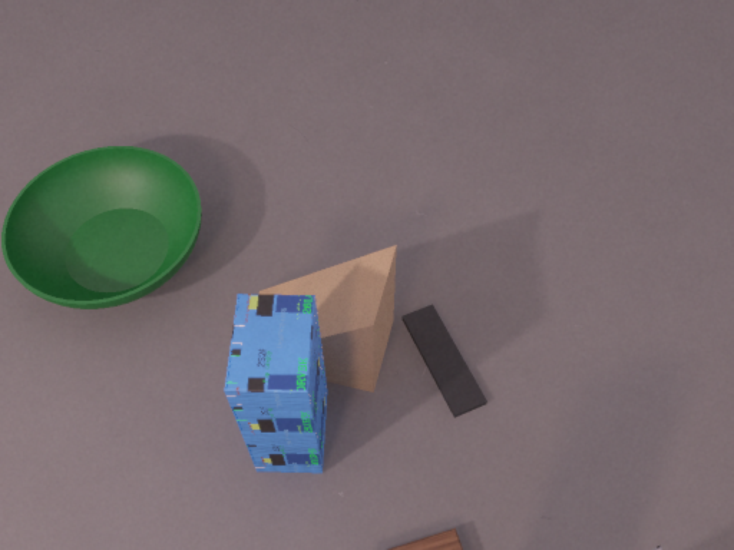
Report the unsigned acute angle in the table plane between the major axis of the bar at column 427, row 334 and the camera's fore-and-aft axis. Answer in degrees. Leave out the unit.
23
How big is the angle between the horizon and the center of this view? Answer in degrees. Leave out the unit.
57
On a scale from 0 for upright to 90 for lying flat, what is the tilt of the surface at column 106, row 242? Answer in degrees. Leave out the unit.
90
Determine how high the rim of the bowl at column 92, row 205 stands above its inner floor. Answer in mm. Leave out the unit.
34
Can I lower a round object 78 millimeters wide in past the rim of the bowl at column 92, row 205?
yes
